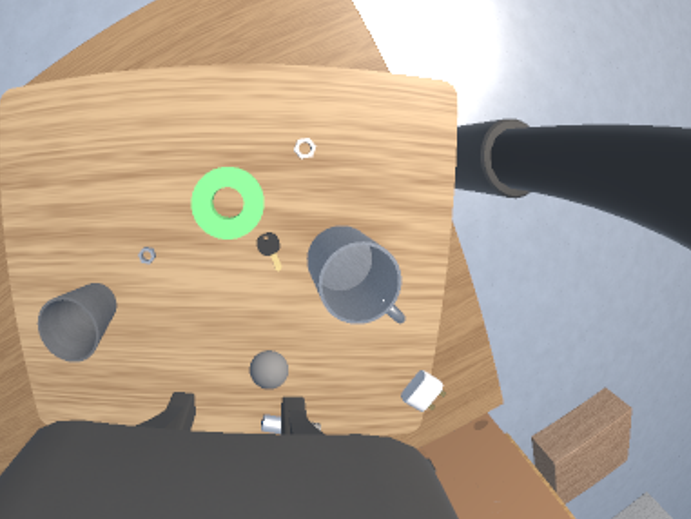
Depth to the spot at (314, 49), please. In centimetres, please.
Answer: About 38.8 centimetres.
Need depth of the charger at (423, 391) from the camera. In centimetres, please.
Answer: The charger at (423, 391) sits about 47.3 centimetres away.
i need the depth for the nut at (309, 142)
In centimetres, please.
Answer: I'd say 39.8 centimetres.
the key at (269, 247) or the spot at (615, 489) nearer to camera
Answer: The key at (269, 247) is closer to the camera.
How far away does the ball at (269, 369) sit from the point where this was shot (centimetres)?
Answer: 41.0 centimetres, roughly.
